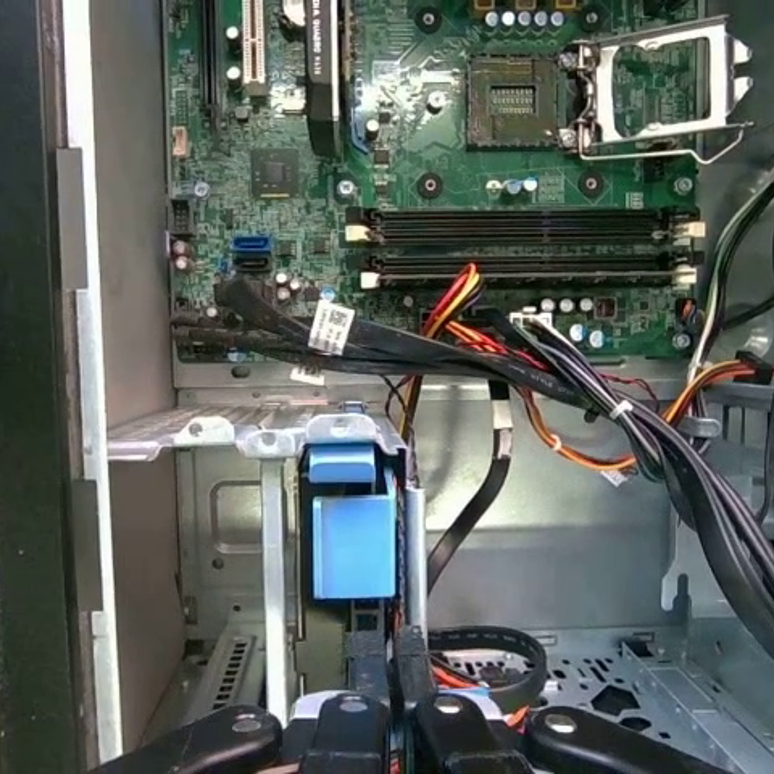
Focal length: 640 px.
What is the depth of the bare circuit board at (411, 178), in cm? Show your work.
Actual size ≈ 24.3 cm
Edges: (170, 178), (695, 178)
Size in pixels = 695 − 170 = 525 px
Depth = focal length × actual size ÷ size in pixels = 640 × 24.3 ÷ 525 = 29.6 cm
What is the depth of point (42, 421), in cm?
14.2
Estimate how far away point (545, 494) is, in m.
0.323
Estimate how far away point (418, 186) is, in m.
0.294
